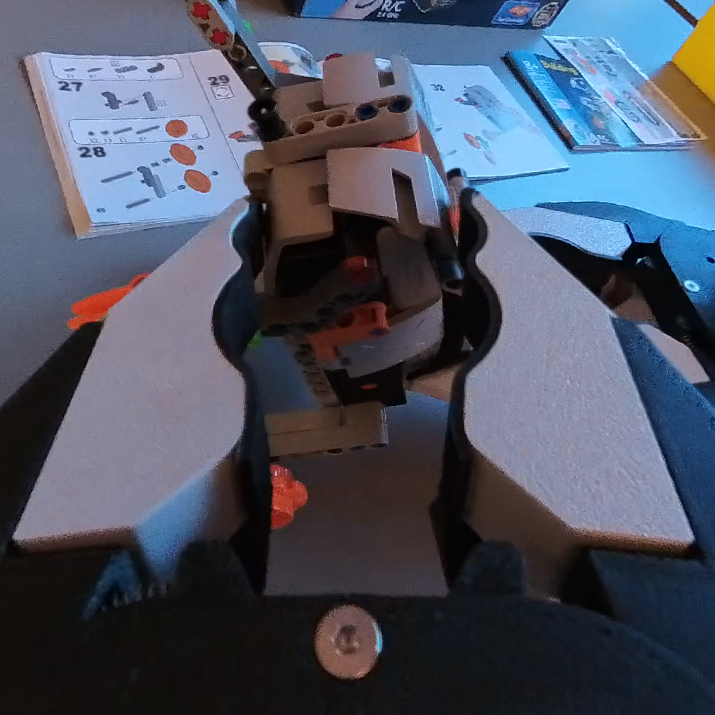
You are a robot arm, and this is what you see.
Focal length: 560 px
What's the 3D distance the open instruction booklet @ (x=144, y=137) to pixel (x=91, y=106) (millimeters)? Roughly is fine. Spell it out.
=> thirty-three millimetres
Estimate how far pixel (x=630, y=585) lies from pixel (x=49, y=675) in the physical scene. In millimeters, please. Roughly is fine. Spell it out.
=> fifty-five millimetres
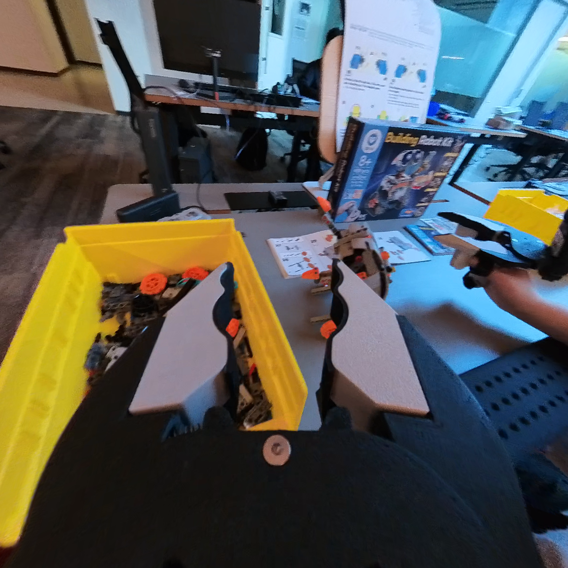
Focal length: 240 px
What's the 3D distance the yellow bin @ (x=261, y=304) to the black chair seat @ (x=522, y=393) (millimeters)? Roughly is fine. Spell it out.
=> three hundred sixty-five millimetres
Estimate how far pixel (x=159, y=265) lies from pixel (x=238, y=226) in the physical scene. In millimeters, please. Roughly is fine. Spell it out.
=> two hundred twenty-two millimetres
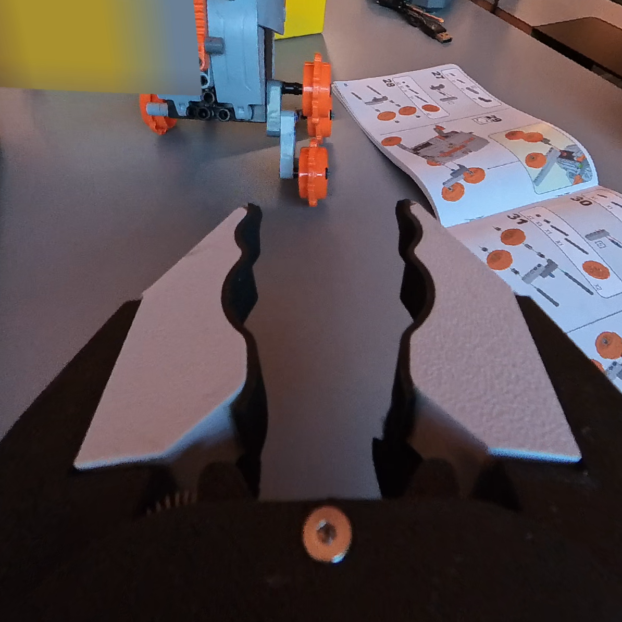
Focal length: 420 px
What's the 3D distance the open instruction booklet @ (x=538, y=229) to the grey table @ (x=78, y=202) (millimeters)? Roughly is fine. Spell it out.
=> two hundred seventy-seven millimetres
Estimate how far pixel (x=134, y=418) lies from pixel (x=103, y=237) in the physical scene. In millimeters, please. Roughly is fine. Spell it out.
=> two hundred millimetres
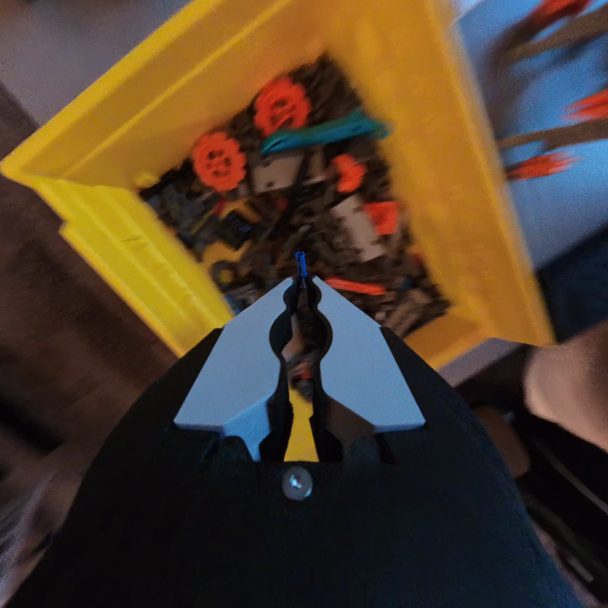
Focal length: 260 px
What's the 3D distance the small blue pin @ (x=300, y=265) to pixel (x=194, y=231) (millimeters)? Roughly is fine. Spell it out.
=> one hundred twenty-seven millimetres
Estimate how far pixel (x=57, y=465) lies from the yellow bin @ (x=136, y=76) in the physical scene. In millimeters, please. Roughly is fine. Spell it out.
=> one thousand five hundred sixty-two millimetres
